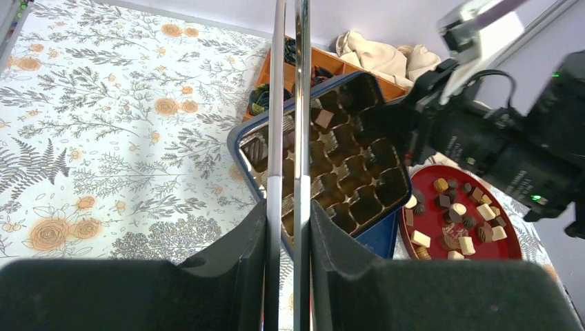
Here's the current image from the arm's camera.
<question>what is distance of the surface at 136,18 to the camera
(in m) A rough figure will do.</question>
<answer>About 0.61 metres</answer>
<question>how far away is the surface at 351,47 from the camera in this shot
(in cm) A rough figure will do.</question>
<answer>About 76 centimetres</answer>
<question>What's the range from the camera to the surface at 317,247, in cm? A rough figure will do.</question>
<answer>About 9 centimetres</answer>
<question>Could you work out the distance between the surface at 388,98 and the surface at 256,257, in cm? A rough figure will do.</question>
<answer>About 73 centimetres</answer>
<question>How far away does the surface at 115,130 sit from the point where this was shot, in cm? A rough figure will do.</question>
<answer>About 48 centimetres</answer>
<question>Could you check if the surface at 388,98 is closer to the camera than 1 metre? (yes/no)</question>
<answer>Yes</answer>
